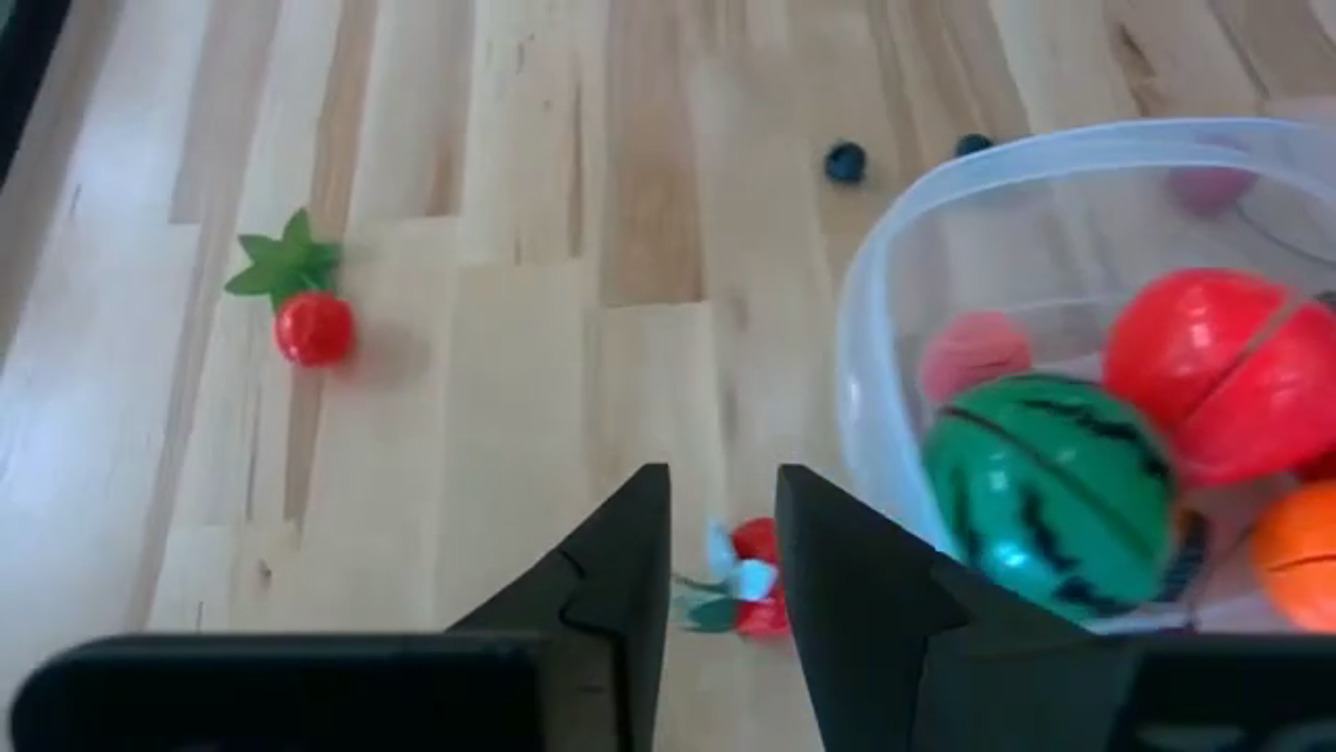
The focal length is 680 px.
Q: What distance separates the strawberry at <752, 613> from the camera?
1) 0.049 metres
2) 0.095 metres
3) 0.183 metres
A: 3) 0.183 metres
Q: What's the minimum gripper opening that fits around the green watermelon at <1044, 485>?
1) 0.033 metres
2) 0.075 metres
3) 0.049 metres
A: 3) 0.049 metres
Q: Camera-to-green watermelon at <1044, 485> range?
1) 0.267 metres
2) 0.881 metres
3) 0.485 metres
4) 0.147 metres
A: 4) 0.147 metres
